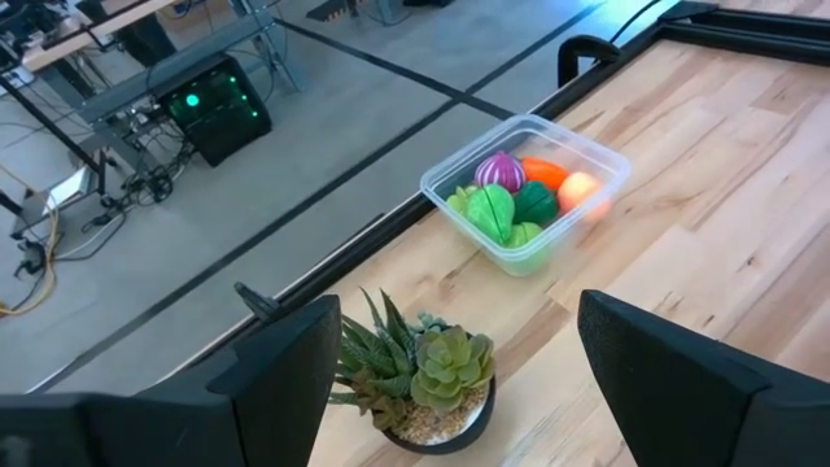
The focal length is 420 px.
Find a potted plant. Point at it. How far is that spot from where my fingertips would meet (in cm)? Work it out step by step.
Where the fingertips would meet: at (458, 311), depth: about 11.0 cm
Potted plant: at (413, 369), depth: about 32.1 cm
Forward = object depth - fingertip depth = 32.1 - 11.0 = 21.1 cm
Right of the fingertips: about -1.5 cm
Down from the fingertips: about 8.1 cm
Straight-line distance = sqrt(forward^2 + right^2 + down^2) = sqrt(21.1^2 + (-1.5)^2 + 8.1^2) = 22.7 cm
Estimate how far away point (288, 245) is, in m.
1.926
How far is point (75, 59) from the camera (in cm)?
262.2
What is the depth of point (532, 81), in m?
2.270
